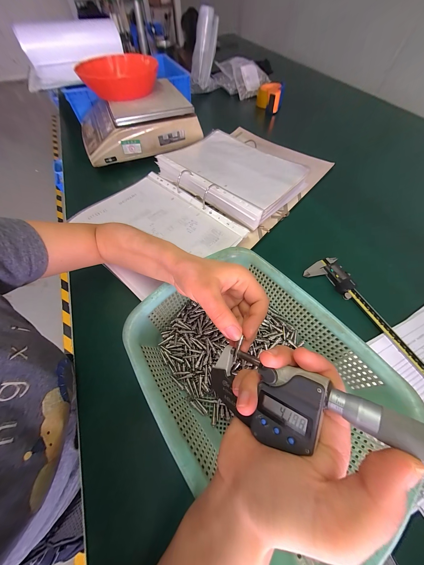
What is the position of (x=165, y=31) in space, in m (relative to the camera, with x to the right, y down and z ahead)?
(-0.238, -1.291, 0.937)

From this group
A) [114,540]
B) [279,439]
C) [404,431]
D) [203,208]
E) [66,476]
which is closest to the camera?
[404,431]

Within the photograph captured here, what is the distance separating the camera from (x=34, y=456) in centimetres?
17.3

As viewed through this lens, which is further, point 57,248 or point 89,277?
point 89,277

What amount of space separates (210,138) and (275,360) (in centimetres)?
60.7

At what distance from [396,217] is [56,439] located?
1.09m

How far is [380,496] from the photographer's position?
3.36 inches

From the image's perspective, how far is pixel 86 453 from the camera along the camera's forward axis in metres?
0.24

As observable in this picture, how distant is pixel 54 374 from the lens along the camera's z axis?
0.21m

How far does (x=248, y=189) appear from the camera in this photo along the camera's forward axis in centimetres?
41.4

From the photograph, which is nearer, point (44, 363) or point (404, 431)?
point (404, 431)

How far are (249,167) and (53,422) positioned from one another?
574 millimetres

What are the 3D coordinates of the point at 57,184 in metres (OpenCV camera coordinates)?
(-1.016, -0.647, 1.203)

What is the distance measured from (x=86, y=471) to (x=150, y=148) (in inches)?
25.83

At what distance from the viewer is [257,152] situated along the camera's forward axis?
0.49 metres

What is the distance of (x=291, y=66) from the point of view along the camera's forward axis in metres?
0.87

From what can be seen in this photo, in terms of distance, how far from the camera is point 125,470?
0.24 m

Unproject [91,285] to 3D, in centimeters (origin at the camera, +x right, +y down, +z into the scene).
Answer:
(-22.0, 0.5, 33.3)

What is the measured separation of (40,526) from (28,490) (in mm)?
158

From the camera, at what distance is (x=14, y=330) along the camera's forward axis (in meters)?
0.19

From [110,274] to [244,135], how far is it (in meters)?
0.61

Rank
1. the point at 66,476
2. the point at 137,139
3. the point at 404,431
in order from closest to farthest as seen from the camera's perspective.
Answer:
1. the point at 404,431
2. the point at 66,476
3. the point at 137,139
